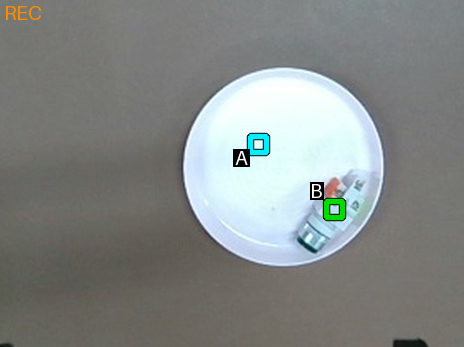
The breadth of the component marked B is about 40 mm.
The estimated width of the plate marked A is 185 mm.
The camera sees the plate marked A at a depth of 603 mm.
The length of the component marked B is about 86 mm.
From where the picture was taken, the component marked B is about 573 mm away.
